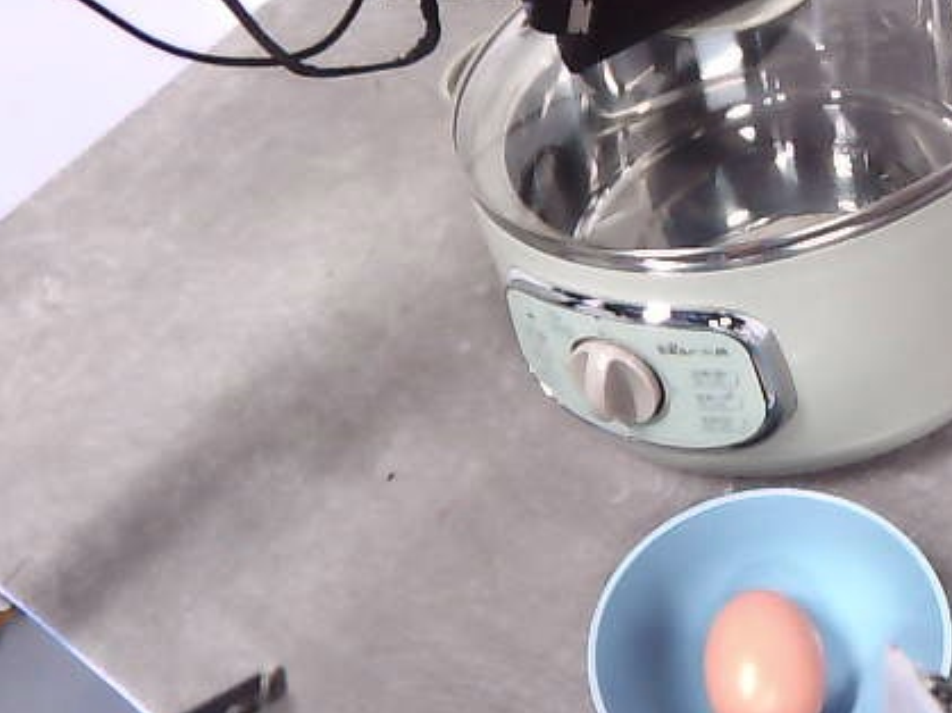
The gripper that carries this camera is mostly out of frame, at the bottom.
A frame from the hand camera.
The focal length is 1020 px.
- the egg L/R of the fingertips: right
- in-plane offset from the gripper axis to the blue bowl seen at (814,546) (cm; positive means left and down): -8.1, 8.3
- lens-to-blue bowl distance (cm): 38.1
